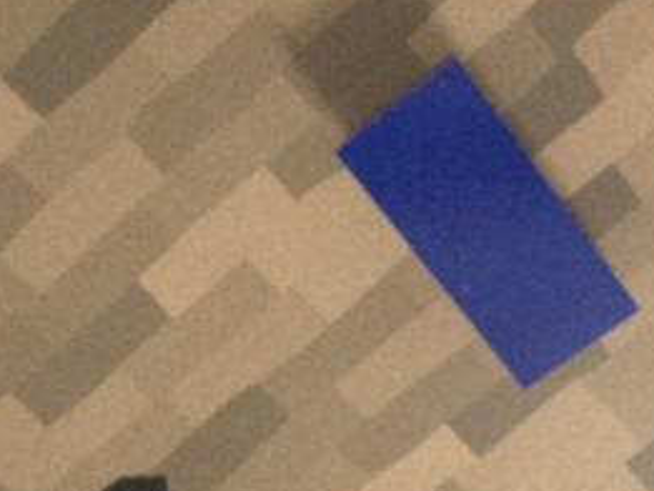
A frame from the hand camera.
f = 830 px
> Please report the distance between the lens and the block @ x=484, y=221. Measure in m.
0.222 m
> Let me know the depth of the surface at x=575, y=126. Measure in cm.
24.5 cm
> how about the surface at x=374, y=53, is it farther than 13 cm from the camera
yes
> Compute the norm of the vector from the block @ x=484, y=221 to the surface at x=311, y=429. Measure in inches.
4.0 in
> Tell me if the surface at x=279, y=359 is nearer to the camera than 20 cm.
no
